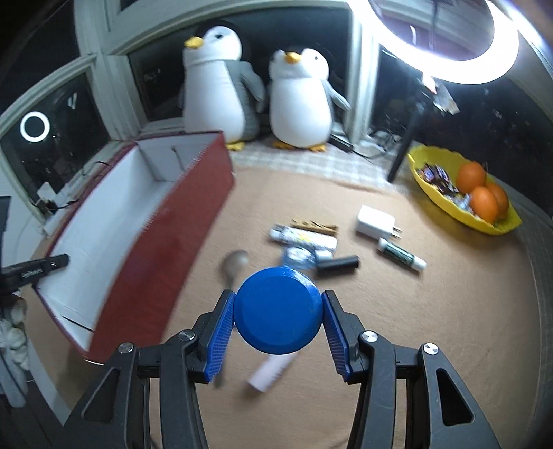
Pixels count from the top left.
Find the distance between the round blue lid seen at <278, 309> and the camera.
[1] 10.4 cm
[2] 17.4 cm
1
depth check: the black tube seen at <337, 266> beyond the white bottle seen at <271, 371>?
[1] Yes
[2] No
1
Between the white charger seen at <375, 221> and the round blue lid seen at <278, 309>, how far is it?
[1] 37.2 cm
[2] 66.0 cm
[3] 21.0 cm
3
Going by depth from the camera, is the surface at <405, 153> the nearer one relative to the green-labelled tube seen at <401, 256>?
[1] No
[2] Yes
1
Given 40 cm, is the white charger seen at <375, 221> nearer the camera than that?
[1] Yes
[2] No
1
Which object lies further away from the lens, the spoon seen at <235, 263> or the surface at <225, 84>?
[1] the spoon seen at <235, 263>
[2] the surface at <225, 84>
2
